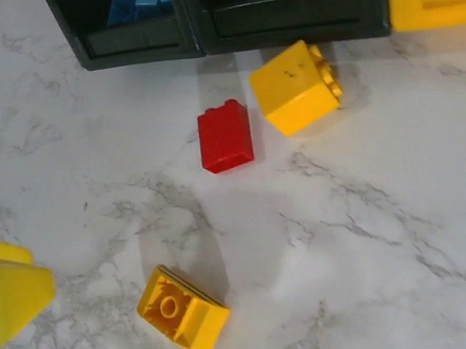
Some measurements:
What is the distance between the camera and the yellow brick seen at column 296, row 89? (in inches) 9.0 in
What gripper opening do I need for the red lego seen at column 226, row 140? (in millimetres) 35 mm
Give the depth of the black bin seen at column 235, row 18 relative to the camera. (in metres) 0.248 m
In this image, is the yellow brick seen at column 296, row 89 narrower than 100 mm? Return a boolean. true
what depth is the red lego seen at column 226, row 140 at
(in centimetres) 26.7 cm
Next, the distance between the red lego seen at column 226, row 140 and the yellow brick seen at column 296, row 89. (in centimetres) 6.0 cm
